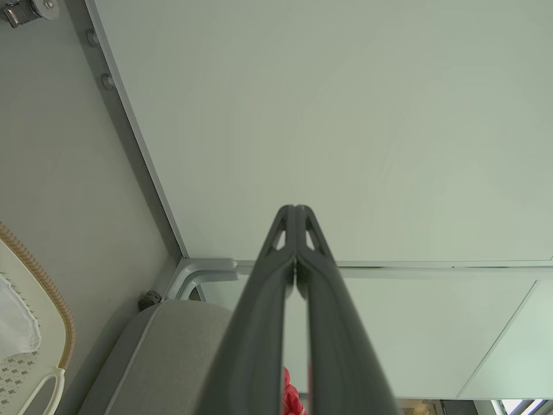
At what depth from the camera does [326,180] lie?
720mm

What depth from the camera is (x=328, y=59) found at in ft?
1.797

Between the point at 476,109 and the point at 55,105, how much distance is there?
86.2 cm

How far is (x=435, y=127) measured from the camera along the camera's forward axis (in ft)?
1.964

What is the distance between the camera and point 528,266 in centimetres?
81.3

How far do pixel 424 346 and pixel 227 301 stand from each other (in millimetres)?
811

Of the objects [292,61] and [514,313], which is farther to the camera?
[514,313]

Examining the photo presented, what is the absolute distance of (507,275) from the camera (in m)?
0.828

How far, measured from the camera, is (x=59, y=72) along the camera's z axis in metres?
0.551

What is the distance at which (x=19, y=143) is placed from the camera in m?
0.482

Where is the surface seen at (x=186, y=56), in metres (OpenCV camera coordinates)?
(-0.186, -0.313, 0.574)

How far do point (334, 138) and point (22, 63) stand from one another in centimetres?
61.6

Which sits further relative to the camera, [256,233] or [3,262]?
[256,233]

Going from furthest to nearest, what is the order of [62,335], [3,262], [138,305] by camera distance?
1. [138,305]
2. [62,335]
3. [3,262]

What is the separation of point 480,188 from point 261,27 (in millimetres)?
638

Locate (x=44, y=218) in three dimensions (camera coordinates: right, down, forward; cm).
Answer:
(-43.7, 2.0, 53.2)

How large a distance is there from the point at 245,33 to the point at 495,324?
123.8cm

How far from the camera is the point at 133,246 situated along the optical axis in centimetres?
79.7

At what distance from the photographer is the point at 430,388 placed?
1.331m

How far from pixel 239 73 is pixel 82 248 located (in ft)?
1.676

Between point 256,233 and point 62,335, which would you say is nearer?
point 62,335

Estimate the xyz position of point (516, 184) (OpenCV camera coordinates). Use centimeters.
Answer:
(59.4, -5.6, 65.5)

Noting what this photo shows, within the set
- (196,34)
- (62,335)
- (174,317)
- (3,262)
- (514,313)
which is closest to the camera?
(3,262)
